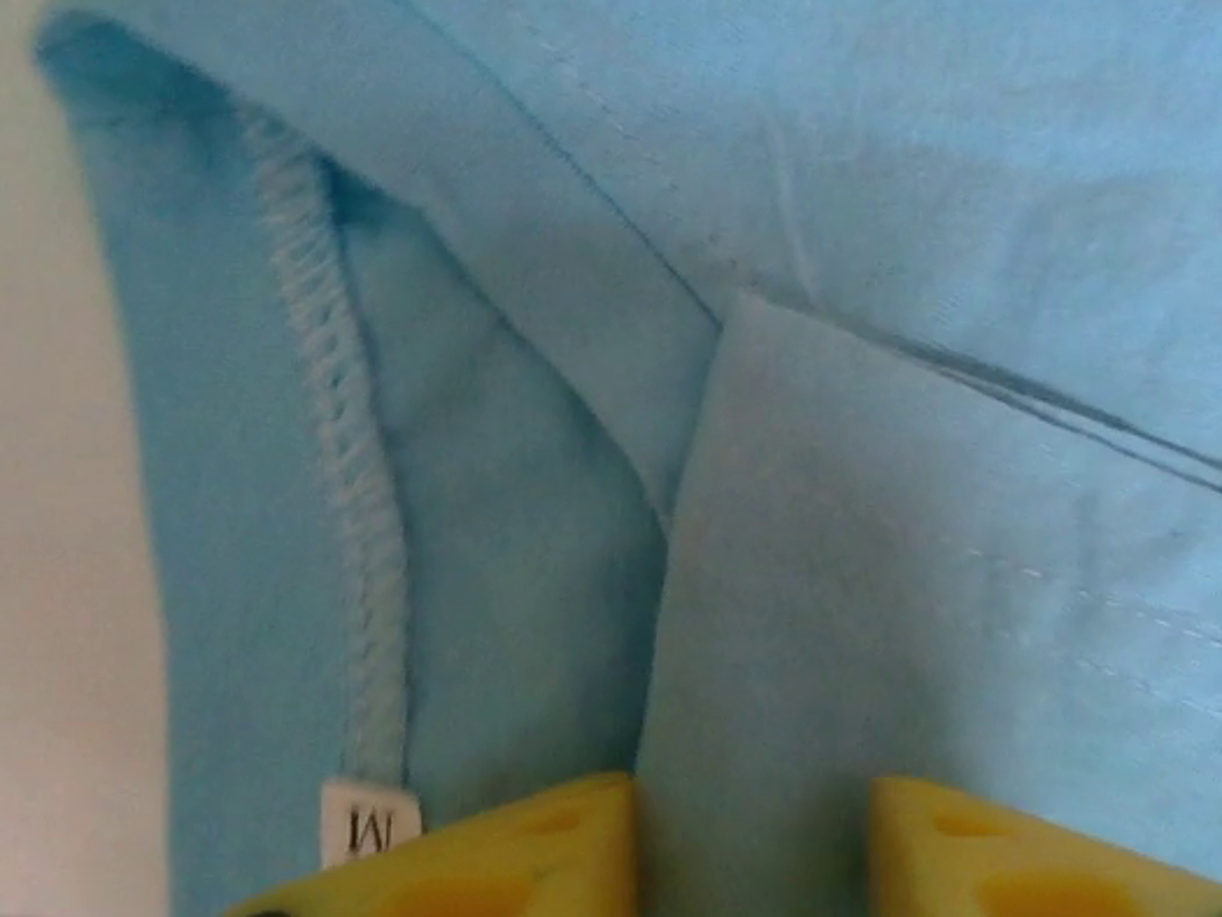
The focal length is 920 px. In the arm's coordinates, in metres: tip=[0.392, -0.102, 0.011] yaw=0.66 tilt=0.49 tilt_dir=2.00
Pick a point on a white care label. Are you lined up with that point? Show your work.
White care label: pixel (364, 818)
Where the gripper would land: (754, 820)
Error right in the picture ≈ -0.040 m
Error up in the picture ≈ 0.001 m
Picture right, in the arm's axes = (cos(yaw), sin(yaw)) = (cos(0.66), sin(0.66)) = (0.790, 0.613)
Picture up, in the arm's axes = (-sin(yaw), cos(yaw)) = (-0.613, 0.790)
Move = error right × picture right + error up × picture up = -0.040 × (0.790, 0.613) + 0.001 × (-0.613, 0.790) = (-0.032, -0.024) m
New position = tip + move = (0.392, -0.102) + (-0.032, -0.024) = (0.360, -0.126) m
Distance to move = √((-0.032)² + (-0.024)²) = 0.040 m
Lined up (within 0.02 m)? 0.040 ≥ 0.02, so no
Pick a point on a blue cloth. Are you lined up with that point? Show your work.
Blue cloth: pixel (769, 364)
Where the gripper would land: (754, 820)
Error right in the picture ≈ 0.001 m
Error up in the picture ≈ 0.047 m
Picture right, in the arm's axes = (cos(yaw), sin(yaw)) = (cos(0.66), sin(0.66)) = (0.790, 0.613)
Picture up, in the arm's axes = (-sin(yaw), cos(yaw)) = (-0.613, 0.790)
Move = error right × picture right + error up × picture up = 0.001 × (0.790, 0.613) + 0.047 × (-0.613, 0.790) = (-0.028, 0.038) m
New position = tip + move = (0.392, -0.102) + (-0.028, 0.038) = (0.364, -0.064) m
Distance to move = √((-0.028)² + 0.038²) = 0.047 m
Lined up (within 0.02 m)? 0.047 ≥ 0.02, so no
